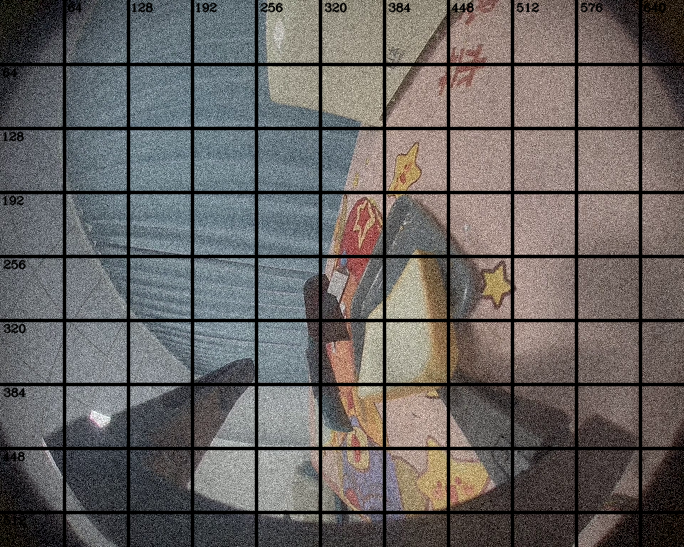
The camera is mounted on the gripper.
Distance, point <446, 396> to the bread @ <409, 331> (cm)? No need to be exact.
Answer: Around 4 centimetres
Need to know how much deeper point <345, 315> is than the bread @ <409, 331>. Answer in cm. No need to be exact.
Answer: Around 22 centimetres
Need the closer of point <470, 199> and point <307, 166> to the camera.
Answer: Point <470, 199>
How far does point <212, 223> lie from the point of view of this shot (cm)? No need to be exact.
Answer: Around 94 centimetres
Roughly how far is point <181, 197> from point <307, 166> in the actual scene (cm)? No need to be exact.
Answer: Around 74 centimetres
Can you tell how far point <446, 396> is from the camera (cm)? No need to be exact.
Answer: Around 7 centimetres
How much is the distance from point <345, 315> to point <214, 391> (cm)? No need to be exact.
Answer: Around 25 centimetres
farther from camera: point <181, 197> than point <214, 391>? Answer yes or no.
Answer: Yes
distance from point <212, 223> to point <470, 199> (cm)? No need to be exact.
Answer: Around 122 centimetres
